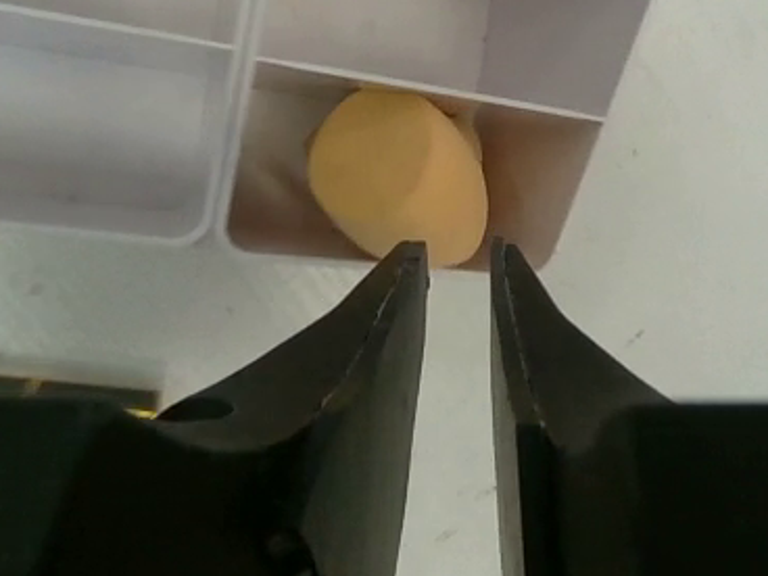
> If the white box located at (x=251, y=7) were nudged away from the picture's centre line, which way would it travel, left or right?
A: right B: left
B: left
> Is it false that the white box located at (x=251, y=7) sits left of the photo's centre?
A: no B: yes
A: no
